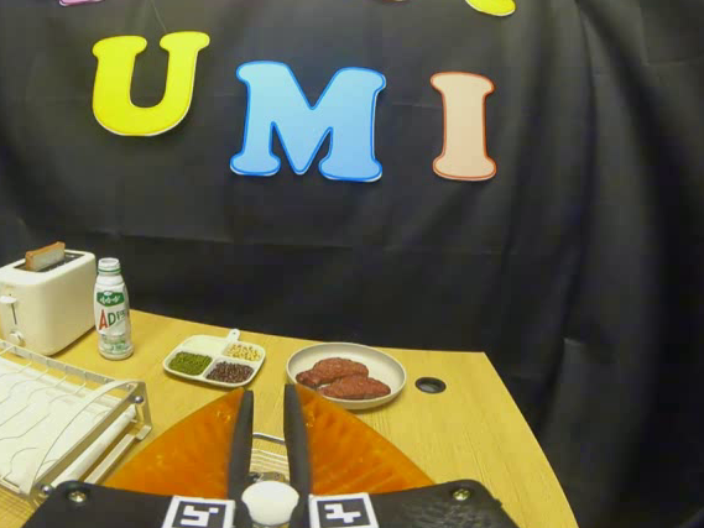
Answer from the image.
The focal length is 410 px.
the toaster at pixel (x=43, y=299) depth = 0.493 metres
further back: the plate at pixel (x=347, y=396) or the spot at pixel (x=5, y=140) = the spot at pixel (x=5, y=140)
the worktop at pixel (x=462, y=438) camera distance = 0.499 metres
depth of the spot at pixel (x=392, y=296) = 0.939 metres
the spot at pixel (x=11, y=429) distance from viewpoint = 0.321 metres
